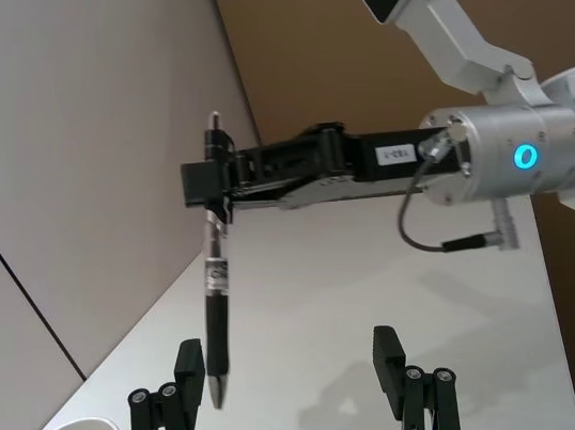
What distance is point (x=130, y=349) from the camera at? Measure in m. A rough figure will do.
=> 0.50
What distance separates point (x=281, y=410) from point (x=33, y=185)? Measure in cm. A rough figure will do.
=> 34
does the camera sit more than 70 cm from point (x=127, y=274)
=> No
